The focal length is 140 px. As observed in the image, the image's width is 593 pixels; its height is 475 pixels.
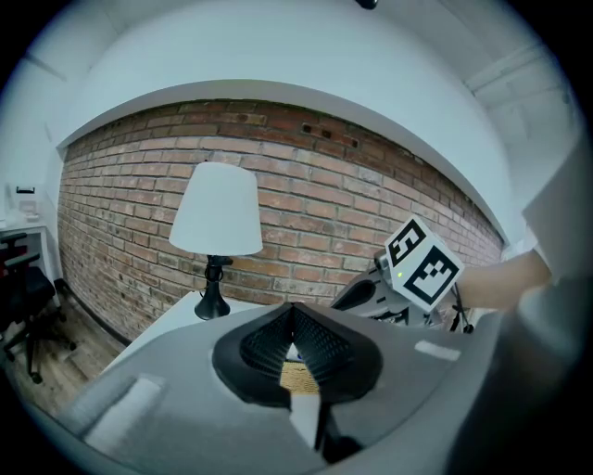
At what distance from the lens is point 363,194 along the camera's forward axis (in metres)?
0.491

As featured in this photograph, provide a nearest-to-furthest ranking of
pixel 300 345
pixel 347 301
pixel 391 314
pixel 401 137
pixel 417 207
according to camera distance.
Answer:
1. pixel 300 345
2. pixel 391 314
3. pixel 347 301
4. pixel 401 137
5. pixel 417 207

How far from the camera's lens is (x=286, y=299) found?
502 mm

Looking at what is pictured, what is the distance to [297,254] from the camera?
48.8 cm

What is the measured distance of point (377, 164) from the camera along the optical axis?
485mm

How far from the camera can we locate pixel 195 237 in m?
0.213

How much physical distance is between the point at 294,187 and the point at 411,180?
551mm

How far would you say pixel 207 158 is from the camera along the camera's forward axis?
418 millimetres

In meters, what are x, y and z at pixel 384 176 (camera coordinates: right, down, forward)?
(0.366, -0.243, 0.493)

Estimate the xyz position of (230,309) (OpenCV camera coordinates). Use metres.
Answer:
(-0.186, 0.212, 0.356)

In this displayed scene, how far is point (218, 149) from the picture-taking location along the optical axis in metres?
0.419

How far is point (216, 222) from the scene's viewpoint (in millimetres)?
226

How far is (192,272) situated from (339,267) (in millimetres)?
562

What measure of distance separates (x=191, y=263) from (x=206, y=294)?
21.6 cm

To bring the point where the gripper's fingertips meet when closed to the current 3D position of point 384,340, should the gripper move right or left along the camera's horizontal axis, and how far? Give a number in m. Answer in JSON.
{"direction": "right", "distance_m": 0.033}

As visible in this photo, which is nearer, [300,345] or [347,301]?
[300,345]

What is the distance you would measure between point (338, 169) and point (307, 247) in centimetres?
30.7

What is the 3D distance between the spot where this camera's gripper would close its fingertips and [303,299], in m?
0.442

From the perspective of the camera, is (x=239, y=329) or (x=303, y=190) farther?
(x=303, y=190)

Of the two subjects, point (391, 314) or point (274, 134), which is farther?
point (274, 134)

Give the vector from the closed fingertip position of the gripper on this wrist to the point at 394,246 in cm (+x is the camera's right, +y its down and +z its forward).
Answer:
(12.0, -4.0, 4.8)

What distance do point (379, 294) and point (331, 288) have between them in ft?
1.246

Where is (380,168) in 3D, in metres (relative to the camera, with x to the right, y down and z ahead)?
(0.349, -0.276, 0.488)

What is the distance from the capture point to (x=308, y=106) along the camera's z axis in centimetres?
37.8

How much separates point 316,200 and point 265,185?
0.599 feet

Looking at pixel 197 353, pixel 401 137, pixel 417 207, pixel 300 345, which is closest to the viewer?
pixel 197 353

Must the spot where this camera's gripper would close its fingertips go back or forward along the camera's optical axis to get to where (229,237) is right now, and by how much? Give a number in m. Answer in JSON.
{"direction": "forward", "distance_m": 0.125}
